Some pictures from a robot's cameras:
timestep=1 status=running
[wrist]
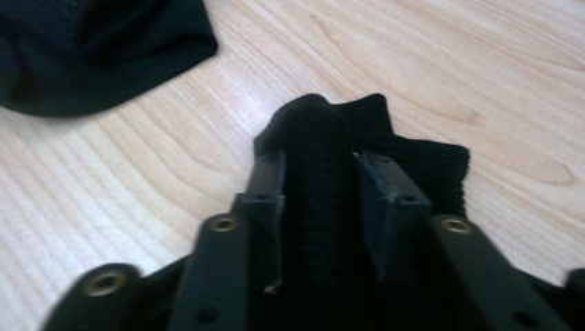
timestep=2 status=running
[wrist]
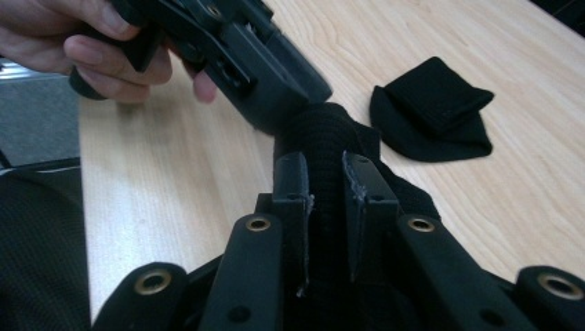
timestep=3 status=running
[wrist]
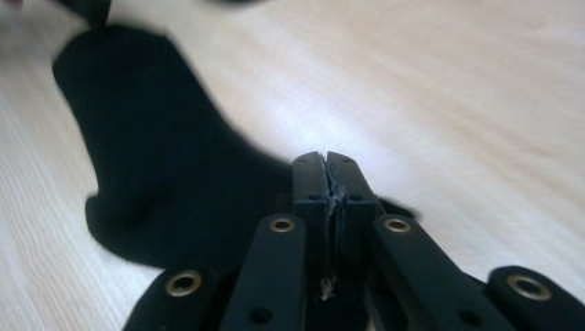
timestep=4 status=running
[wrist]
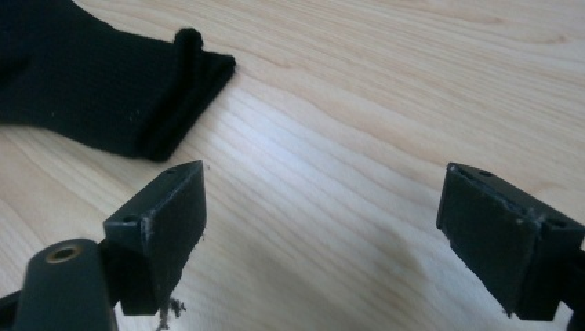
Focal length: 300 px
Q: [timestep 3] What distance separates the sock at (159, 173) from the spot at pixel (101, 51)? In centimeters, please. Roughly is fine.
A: Straight line: 12 centimeters.
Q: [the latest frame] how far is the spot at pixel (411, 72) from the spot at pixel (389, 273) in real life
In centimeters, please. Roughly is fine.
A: approx 11 centimeters
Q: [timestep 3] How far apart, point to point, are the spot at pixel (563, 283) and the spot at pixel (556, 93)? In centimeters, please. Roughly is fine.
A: Roughly 11 centimeters in a straight line.
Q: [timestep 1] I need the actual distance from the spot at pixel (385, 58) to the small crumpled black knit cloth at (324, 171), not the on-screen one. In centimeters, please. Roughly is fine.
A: Estimated: 9 centimeters.
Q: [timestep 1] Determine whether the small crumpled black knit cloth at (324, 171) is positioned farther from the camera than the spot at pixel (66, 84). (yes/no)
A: no
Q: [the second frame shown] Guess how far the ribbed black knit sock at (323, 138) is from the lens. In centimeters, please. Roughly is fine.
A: Close to 11 centimeters.
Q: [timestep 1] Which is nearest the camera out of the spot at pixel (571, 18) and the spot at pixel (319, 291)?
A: The spot at pixel (319, 291), I think.
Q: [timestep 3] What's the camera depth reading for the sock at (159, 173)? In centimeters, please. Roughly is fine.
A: Estimated at 16 centimeters.
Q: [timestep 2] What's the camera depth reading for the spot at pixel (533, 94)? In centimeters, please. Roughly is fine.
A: It's 32 centimeters away.
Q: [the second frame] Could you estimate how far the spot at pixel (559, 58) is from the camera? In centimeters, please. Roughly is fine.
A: Roughly 37 centimeters from the viewpoint.
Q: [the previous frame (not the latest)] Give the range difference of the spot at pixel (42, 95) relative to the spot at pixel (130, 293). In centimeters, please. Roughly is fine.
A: About 6 centimeters further away.
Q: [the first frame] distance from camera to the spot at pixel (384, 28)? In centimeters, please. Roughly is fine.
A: 16 centimeters, roughly.
